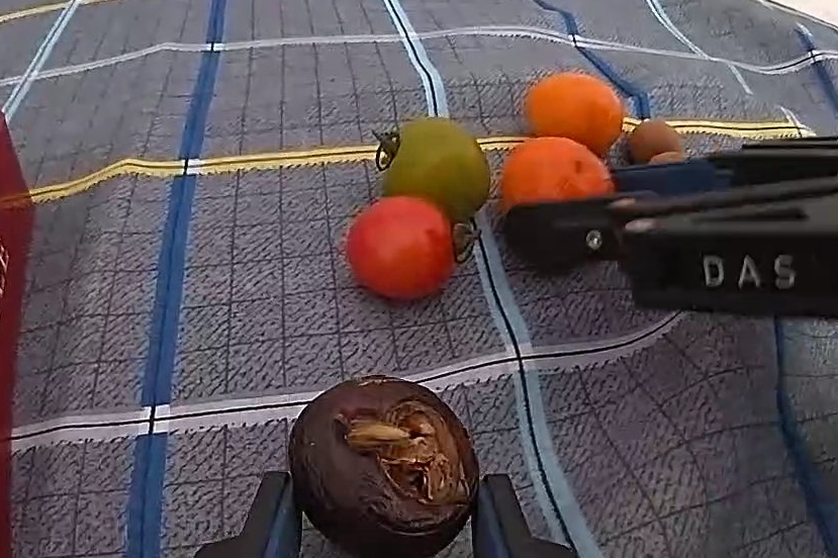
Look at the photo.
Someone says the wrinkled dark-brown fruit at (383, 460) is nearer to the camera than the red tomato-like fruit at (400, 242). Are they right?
Yes.

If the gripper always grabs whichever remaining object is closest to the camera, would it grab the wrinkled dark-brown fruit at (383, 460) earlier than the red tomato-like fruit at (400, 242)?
Yes.

